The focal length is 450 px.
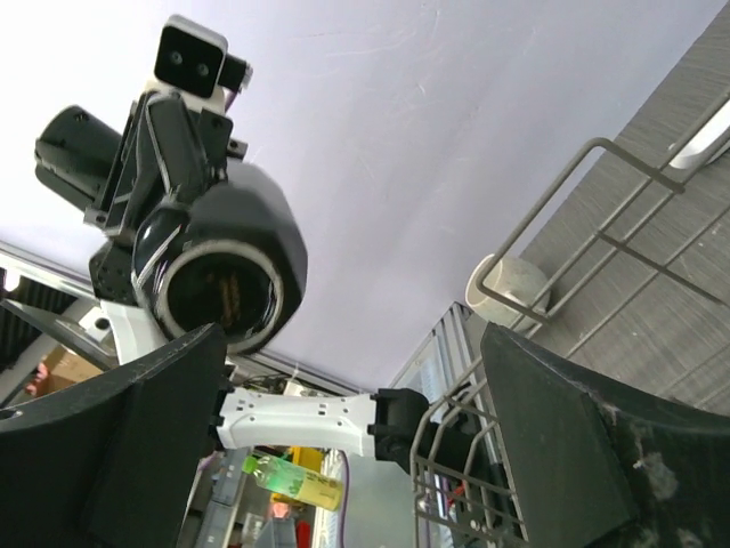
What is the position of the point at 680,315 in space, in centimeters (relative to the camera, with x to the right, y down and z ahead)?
(29.3, 3.3, 40.4)

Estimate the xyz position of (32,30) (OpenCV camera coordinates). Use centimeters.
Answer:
(-44.6, -34.0, 60.6)

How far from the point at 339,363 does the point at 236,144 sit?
67.9cm

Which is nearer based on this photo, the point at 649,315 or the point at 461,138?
the point at 649,315

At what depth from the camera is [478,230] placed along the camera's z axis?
76.1 centimetres

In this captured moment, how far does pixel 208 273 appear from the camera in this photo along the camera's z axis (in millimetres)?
169

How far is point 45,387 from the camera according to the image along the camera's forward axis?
3.754m

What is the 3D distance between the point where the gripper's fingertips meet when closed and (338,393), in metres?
0.820

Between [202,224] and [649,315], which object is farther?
[649,315]

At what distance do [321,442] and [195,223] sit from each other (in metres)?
0.447

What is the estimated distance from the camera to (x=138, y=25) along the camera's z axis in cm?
60.0

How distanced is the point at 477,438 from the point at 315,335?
1.371 feet

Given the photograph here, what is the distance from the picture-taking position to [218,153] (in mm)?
292

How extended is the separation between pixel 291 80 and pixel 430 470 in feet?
1.829

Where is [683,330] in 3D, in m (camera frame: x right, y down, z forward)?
(0.289, 0.046, 0.395)

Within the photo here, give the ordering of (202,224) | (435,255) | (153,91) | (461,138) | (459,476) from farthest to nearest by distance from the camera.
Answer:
(435,255)
(461,138)
(459,476)
(153,91)
(202,224)

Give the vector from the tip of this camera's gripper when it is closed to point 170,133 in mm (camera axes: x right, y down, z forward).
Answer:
(-82, -83, 48)

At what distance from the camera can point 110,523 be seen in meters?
0.082

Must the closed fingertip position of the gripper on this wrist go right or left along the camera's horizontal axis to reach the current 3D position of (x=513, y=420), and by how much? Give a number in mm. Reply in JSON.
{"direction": "right", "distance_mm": 44}

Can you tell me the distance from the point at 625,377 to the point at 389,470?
1.596ft

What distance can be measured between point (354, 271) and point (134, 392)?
72.6cm

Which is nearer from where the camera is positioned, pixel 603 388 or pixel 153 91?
pixel 603 388

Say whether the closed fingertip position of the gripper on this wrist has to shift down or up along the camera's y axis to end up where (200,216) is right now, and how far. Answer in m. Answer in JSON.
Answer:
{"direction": "up", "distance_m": 0.042}

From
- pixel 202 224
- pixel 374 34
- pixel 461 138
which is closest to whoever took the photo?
pixel 202 224

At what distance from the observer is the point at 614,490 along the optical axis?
0.073 m

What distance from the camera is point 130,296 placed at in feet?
1.356

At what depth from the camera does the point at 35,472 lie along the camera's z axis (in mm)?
63
